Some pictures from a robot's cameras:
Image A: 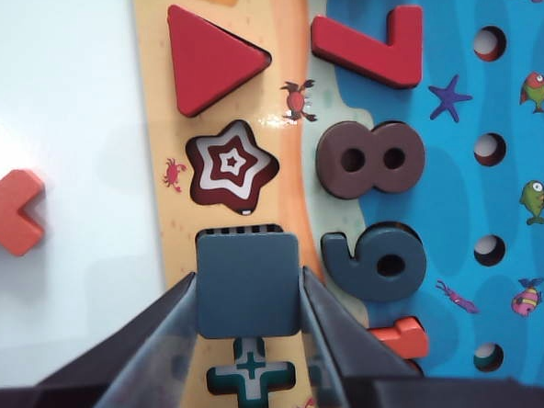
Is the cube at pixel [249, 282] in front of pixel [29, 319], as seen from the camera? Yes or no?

Yes

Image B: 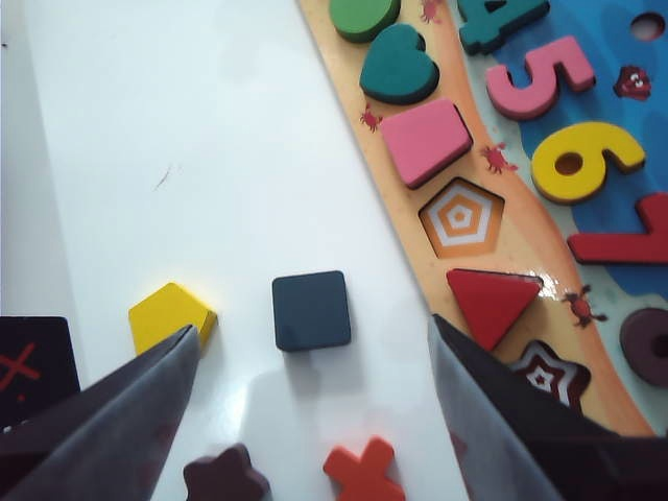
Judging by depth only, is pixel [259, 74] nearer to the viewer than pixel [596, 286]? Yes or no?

No

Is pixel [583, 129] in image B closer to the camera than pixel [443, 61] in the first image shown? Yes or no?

No

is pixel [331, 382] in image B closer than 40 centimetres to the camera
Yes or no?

Yes

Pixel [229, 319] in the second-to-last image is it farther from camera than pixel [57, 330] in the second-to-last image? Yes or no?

No

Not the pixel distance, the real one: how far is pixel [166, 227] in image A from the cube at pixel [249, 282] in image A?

About 4.6 centimetres

